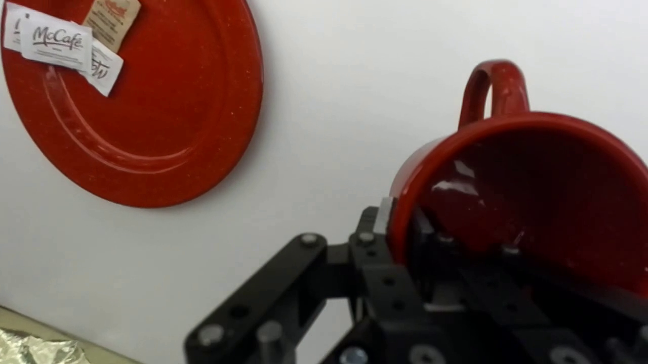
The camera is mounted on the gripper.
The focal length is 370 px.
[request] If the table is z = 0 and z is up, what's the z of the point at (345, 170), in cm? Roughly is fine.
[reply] About 0 centimetres
